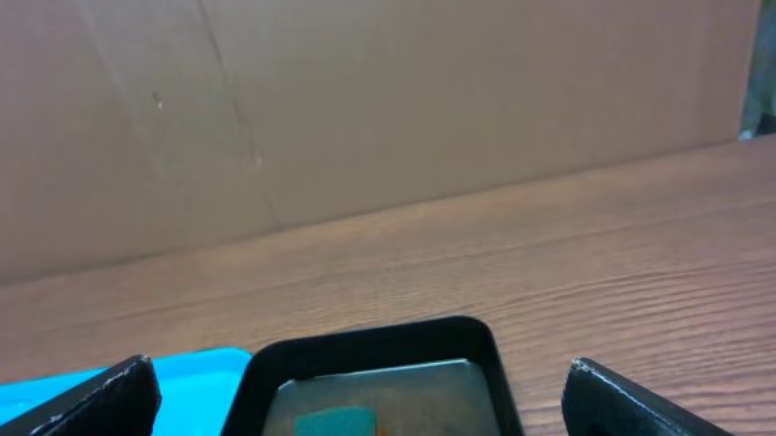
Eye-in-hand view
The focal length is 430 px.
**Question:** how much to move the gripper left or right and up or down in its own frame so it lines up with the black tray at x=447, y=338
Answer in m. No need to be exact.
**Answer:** Right by 0.07 m, then down by 0.15 m.

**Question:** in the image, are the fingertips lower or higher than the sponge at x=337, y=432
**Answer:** Higher.

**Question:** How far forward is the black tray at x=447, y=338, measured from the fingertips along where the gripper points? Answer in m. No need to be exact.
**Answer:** 0.19 m.

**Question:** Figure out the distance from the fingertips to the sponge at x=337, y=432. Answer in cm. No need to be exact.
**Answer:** 20 cm.

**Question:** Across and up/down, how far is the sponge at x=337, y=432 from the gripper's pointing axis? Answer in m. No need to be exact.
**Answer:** Left by 0.01 m, then down by 0.16 m.

